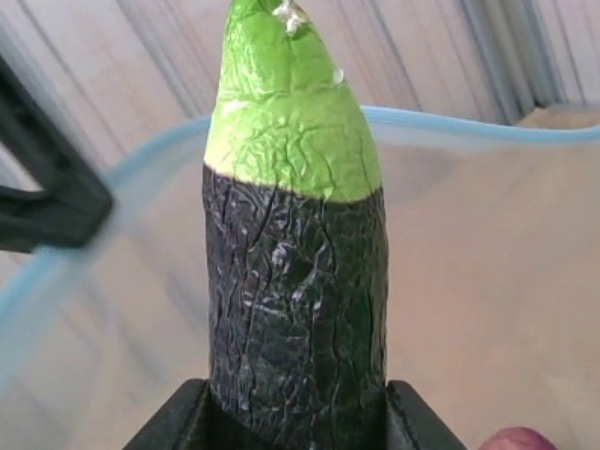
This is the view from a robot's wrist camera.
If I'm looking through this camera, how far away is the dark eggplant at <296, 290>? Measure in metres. The depth is 0.077 metres.
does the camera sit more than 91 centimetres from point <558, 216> No.
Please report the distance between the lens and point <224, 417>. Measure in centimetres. 8.2 centimetres from the camera.
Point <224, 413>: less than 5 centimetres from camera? No.
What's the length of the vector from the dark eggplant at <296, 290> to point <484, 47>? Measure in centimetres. It's about 70.1 centimetres.
